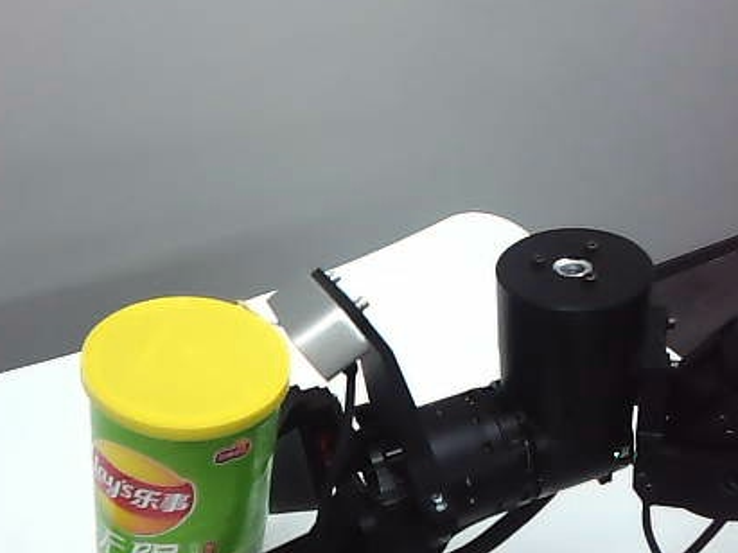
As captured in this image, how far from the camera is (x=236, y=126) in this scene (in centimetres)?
94.0

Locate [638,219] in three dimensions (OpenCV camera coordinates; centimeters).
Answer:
(53.0, -11.0, 162.1)

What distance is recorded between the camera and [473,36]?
3.490 ft

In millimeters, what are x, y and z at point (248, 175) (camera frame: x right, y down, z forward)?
(-146, -122, 995)

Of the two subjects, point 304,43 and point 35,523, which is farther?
point 304,43

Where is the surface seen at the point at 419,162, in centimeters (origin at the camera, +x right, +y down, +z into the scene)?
(7.1, -16.0, 115.8)

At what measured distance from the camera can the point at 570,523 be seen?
511mm

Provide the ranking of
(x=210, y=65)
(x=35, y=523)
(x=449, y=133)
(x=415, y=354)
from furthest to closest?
1. (x=449, y=133)
2. (x=210, y=65)
3. (x=415, y=354)
4. (x=35, y=523)

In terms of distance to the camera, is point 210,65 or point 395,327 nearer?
point 395,327

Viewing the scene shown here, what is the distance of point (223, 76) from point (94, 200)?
0.194 m

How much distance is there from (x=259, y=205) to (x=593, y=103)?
581 millimetres

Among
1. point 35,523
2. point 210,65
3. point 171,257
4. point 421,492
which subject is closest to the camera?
point 421,492

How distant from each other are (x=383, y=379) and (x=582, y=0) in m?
0.971

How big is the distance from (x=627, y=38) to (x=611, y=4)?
0.281 ft

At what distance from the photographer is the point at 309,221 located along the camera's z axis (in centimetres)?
110.6

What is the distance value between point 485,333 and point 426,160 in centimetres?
56.3

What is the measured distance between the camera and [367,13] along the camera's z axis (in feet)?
3.105

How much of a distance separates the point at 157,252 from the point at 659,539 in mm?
679

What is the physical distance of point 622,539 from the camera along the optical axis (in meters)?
0.509

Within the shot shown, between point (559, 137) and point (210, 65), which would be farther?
point (559, 137)

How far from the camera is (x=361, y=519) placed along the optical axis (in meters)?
0.294

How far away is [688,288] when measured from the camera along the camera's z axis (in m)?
1.887

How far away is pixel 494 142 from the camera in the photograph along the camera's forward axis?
1.224m
